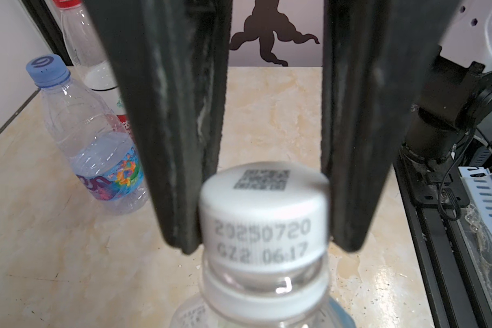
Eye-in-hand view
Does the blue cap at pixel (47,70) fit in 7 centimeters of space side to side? yes
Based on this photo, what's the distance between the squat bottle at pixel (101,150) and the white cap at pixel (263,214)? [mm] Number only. 320
